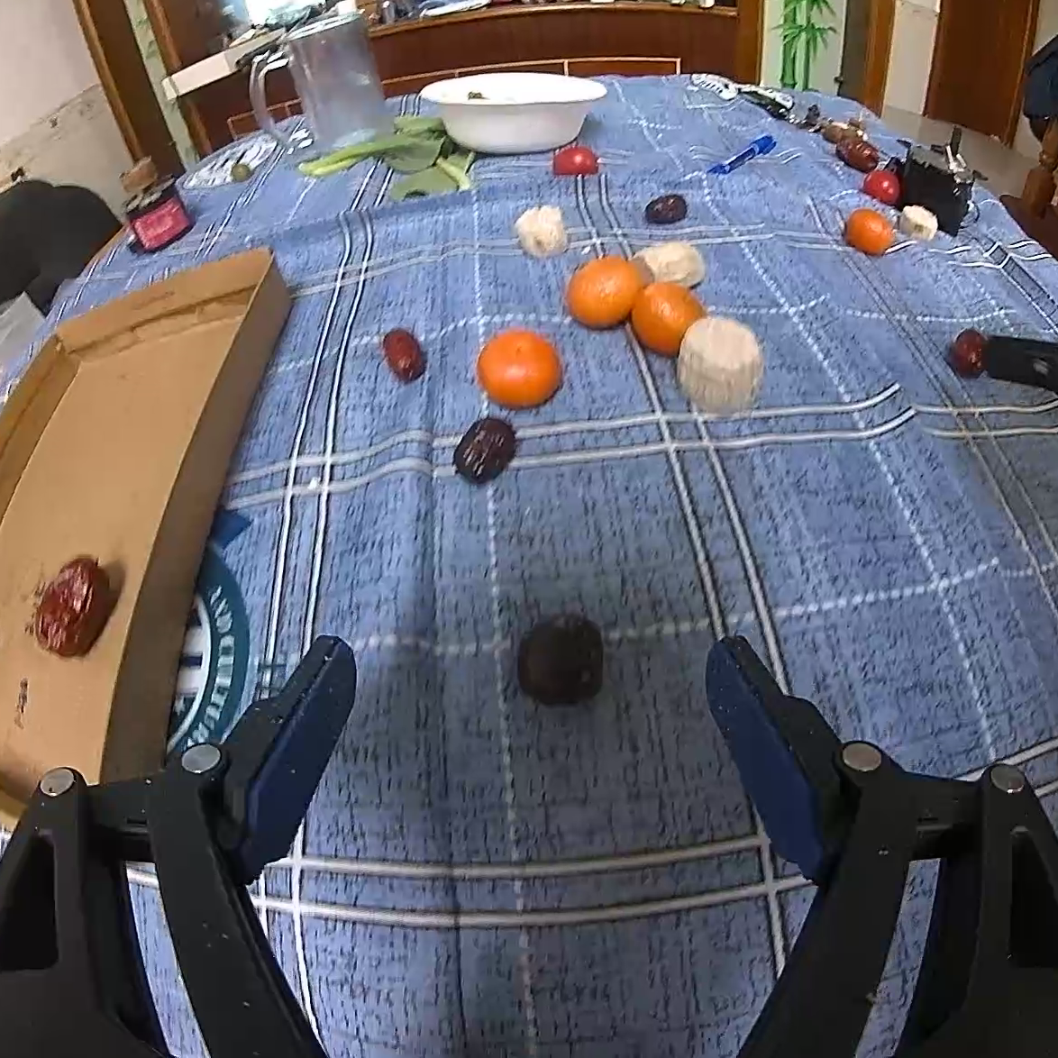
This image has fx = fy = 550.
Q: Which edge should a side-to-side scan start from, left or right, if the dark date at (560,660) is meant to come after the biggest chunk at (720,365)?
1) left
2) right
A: 2
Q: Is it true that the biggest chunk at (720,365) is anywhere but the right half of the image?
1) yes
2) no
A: 2
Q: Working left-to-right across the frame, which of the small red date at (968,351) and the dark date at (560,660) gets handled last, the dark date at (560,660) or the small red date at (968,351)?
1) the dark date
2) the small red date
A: 2
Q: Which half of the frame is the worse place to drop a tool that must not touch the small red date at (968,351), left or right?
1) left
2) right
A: 2
